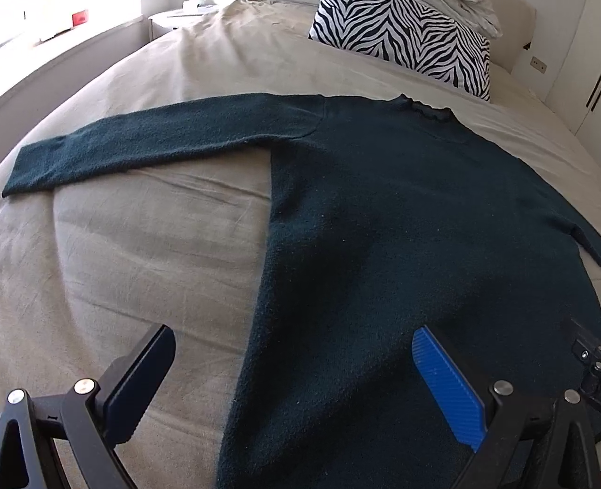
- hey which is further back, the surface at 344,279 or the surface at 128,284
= surface at 344,279
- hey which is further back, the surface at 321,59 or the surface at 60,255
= surface at 321,59
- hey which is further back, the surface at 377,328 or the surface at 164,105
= surface at 164,105
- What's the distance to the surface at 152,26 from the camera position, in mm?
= 1225
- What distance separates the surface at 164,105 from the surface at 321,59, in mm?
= 402
